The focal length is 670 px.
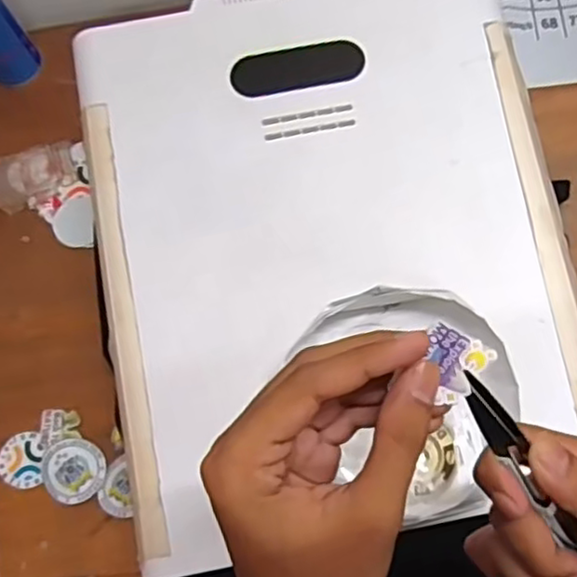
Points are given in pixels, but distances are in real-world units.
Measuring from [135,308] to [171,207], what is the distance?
9.5cm

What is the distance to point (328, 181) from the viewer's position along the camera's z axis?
2.003 feet

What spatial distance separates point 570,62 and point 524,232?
1.175 feet

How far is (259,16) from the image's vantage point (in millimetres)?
671

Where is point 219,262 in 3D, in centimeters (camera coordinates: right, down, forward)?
(-5.9, -2.0, 60.1)

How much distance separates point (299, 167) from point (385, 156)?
3.07 inches

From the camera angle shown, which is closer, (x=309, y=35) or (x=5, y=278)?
(x=309, y=35)

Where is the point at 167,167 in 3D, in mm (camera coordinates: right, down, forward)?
(-105, -104, 628)

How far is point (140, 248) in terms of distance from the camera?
0.608 m

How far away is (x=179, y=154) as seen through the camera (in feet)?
2.069

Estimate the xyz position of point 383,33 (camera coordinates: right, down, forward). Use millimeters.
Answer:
(91, -233, 646)

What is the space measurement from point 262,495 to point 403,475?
0.054 m

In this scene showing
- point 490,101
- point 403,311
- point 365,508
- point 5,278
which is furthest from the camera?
point 5,278

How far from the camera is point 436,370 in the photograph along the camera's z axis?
259 millimetres

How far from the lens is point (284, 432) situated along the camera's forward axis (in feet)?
0.808

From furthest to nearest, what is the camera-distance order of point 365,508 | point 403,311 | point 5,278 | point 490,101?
point 5,278, point 490,101, point 403,311, point 365,508

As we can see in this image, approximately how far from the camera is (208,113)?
64.4 centimetres

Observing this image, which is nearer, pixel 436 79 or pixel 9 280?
pixel 436 79

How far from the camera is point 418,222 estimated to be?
1.935ft

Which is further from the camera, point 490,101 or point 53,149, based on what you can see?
point 53,149

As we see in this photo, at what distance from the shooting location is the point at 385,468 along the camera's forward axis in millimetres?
247

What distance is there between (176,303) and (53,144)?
364mm

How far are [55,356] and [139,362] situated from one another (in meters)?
0.244
